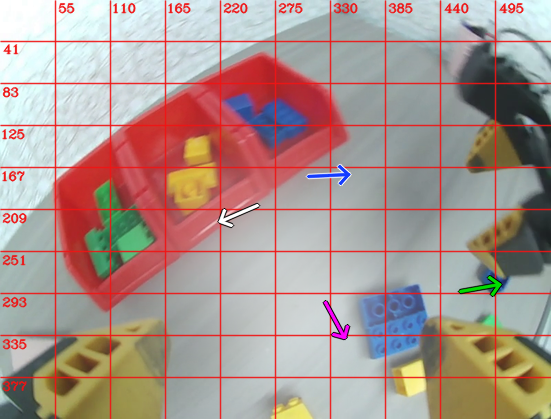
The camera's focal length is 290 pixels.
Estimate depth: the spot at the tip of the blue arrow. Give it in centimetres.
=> 35.8
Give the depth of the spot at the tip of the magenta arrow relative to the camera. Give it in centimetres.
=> 25.9
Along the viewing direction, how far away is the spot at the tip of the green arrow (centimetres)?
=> 25.4
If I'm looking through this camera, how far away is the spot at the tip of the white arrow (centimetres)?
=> 29.7
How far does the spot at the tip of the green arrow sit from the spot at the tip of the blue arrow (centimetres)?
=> 24.0
